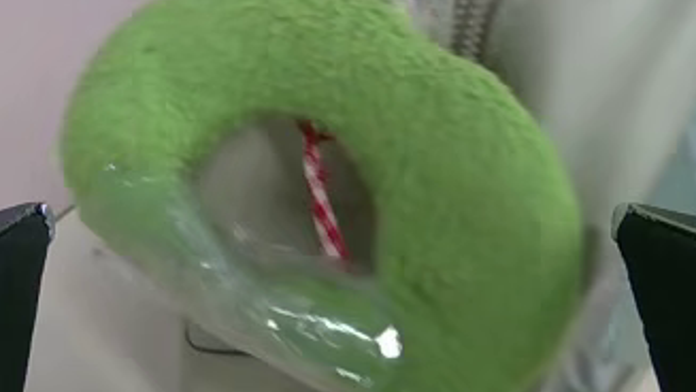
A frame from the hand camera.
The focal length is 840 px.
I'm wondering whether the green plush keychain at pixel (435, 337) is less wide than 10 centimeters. Yes
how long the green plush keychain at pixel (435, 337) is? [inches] Estimated 3.0 inches.
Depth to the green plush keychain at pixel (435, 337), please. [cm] Roughly 11.3 centimeters.
